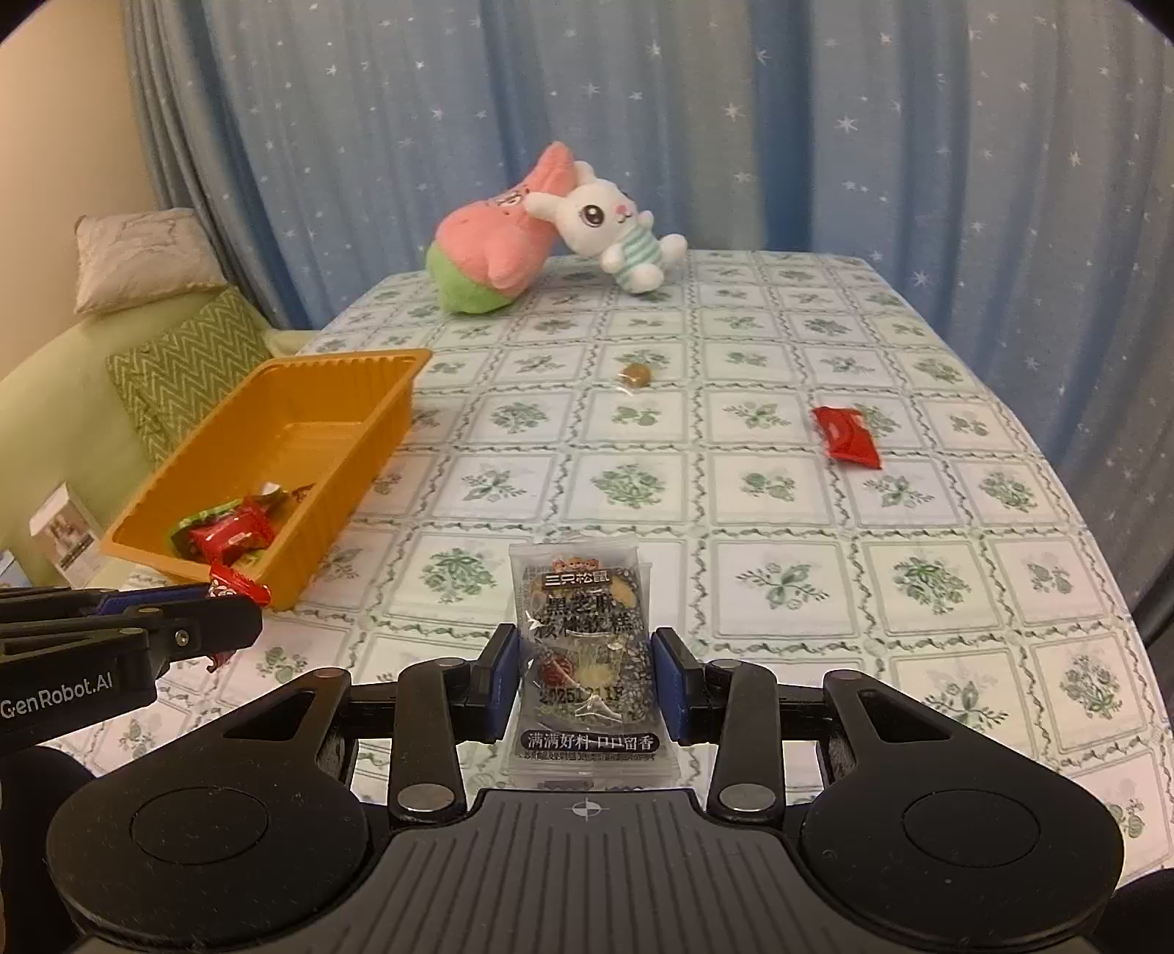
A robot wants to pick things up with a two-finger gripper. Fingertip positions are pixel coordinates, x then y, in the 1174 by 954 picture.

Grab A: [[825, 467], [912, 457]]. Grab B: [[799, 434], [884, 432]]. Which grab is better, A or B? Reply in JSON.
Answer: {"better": "B", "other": "slips"}

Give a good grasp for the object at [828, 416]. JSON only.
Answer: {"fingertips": [[820, 439], [874, 435]]}

